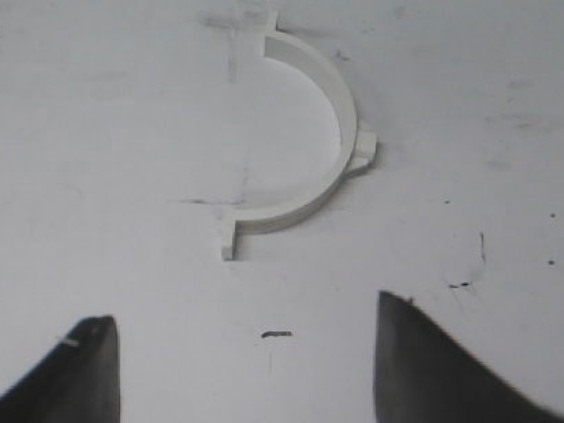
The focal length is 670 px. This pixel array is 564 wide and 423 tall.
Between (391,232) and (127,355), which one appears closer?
(127,355)

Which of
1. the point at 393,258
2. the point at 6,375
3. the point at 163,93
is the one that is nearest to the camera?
the point at 6,375

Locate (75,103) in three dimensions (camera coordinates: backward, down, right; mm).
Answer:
(-384, -63, -120)

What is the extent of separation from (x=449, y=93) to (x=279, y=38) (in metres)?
0.105

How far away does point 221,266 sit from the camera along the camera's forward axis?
35.3 cm

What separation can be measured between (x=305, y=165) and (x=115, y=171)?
106 mm

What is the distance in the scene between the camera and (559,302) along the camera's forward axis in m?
0.357

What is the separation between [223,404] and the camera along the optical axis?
32.6 cm

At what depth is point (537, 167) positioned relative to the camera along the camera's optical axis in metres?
0.386

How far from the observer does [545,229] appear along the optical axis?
37.1cm

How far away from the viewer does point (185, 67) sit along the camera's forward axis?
39.8 cm

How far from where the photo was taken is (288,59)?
1.312ft

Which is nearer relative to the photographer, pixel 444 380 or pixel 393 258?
pixel 444 380

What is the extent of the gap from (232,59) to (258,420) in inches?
8.17

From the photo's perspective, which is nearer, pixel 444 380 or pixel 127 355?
pixel 444 380

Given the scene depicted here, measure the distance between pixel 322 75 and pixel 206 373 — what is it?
7.05 inches

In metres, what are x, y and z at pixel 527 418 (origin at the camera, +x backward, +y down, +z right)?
(-0.082, 0.024, 0.028)

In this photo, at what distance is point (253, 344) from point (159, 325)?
0.048 m

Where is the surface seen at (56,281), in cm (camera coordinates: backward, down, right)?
(-34.3, 3.6, -11.6)

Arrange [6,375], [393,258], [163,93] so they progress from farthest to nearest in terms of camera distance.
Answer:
[163,93]
[393,258]
[6,375]

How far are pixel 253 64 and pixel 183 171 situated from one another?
3.22 inches

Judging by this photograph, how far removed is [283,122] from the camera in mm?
388

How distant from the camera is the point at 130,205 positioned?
1.189 feet
